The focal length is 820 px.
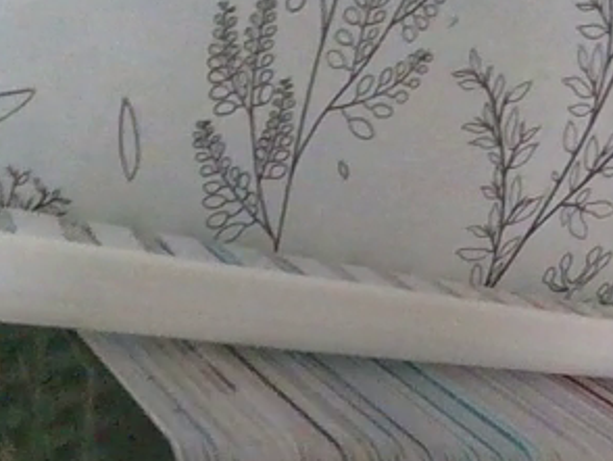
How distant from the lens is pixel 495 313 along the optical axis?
0.091m

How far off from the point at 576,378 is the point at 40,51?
80mm

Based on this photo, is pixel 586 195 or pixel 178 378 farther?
pixel 586 195

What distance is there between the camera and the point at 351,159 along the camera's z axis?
12.5 cm

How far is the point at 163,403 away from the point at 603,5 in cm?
10.3

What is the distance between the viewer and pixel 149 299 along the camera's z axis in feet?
0.238

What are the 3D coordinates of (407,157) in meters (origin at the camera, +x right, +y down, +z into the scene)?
(0.016, -0.011, 0.129)

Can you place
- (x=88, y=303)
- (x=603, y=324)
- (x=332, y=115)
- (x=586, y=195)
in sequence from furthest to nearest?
(x=586, y=195), (x=332, y=115), (x=603, y=324), (x=88, y=303)

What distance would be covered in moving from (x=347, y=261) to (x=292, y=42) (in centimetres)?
3.7

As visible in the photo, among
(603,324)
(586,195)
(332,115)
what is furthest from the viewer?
(586,195)

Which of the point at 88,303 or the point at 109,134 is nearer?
the point at 88,303

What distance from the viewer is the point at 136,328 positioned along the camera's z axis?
0.073 metres

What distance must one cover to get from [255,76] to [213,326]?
48 millimetres

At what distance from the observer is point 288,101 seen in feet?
0.383

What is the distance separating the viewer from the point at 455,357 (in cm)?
9.1

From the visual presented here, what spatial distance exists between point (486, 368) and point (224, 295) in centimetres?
4.0

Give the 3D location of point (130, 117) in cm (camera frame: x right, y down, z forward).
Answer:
(-2.3, -1.5, 10.8)

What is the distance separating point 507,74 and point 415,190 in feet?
0.077

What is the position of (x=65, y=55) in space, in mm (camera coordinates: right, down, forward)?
(-30, -22, 102)

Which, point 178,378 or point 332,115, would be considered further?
point 332,115

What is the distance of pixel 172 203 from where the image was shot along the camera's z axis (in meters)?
0.115

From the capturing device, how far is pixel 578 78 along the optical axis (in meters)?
0.137

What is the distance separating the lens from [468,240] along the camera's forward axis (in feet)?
0.460
